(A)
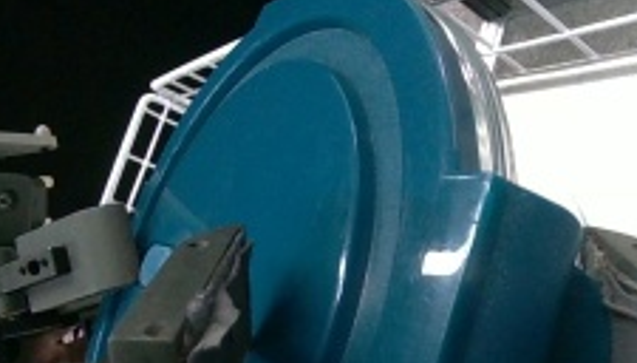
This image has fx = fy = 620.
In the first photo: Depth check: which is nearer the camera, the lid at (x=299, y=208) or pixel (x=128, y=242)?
lid at (x=299, y=208)

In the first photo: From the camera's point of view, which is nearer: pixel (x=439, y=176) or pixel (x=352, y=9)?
pixel (x=439, y=176)

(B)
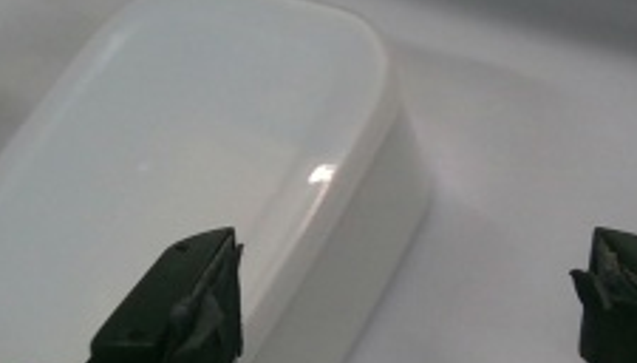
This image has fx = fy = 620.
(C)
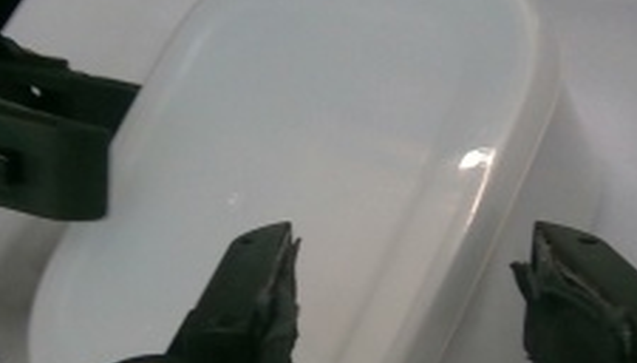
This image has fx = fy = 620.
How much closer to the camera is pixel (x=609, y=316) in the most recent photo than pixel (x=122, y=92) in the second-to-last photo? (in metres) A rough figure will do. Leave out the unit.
0.12

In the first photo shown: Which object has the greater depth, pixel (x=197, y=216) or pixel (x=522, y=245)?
pixel (x=197, y=216)

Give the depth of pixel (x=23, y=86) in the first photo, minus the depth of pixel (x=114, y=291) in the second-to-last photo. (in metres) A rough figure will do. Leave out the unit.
0.89

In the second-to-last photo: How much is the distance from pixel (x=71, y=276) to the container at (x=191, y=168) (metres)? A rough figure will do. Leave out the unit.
0.04

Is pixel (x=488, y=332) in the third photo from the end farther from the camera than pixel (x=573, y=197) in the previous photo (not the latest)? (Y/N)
N.

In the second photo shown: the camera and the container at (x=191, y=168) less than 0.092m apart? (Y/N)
N.

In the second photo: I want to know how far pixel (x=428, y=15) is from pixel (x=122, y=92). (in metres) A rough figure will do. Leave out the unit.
0.12

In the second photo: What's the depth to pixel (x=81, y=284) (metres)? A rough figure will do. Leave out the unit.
0.16

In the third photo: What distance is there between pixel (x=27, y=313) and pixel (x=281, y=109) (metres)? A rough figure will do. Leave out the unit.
0.21

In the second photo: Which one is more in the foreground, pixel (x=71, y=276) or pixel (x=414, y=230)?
pixel (x=71, y=276)

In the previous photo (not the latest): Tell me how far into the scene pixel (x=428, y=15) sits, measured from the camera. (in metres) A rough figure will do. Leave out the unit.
0.24

